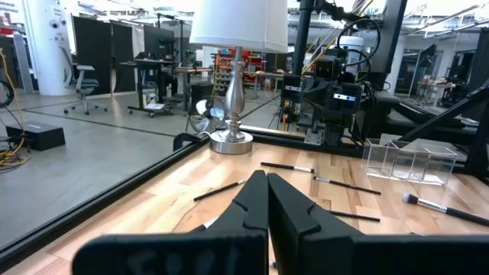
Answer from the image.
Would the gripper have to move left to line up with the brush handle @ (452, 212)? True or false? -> False
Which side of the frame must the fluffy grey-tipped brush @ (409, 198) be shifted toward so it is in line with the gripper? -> left
